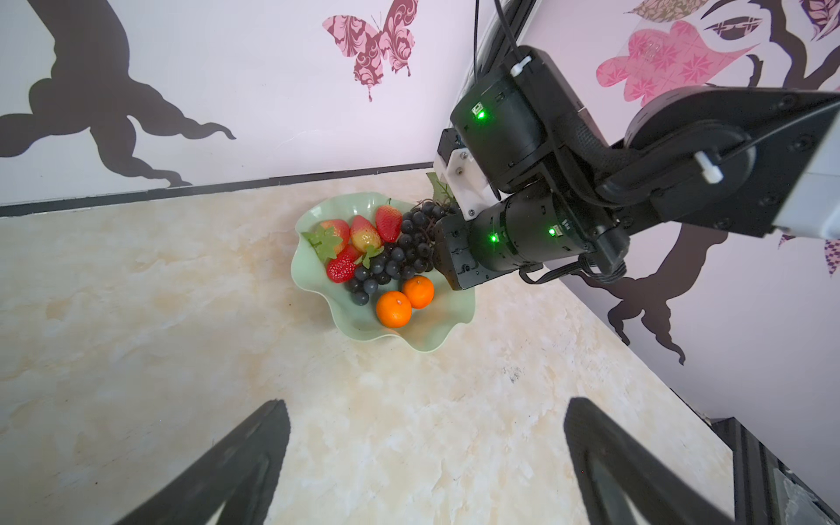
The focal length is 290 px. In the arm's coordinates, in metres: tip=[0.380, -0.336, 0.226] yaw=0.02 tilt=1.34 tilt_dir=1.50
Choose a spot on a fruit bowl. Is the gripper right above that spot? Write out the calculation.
Fruit bowl: pixel (309, 277)
Spot straight below the gripper: below the image
Offset right in the image ≈ -0.064 m
Offset up in the image ≈ 0.178 m
Image right, in the arm's axes = (cos(yaw), sin(yaw)) = (cos(0.02), sin(0.02)) = (1.000, 0.020)
Image up, in the arm's axes = (-sin(yaw), cos(yaw)) = (-0.020, 1.000)
Move = offset right × image right + offset up × image up = -0.064 × (1.000, 0.020) + 0.178 × (-0.020, 1.000) = (-0.068, 0.177) m
New position = tip + move = (0.380, -0.336) + (-0.068, 0.177) = (0.312, -0.159) m
Distance to move = √((-0.068)² + 0.177²) = 0.190 m
Lined up (within 0.02 m)? 0.190 ≥ 0.02, so no
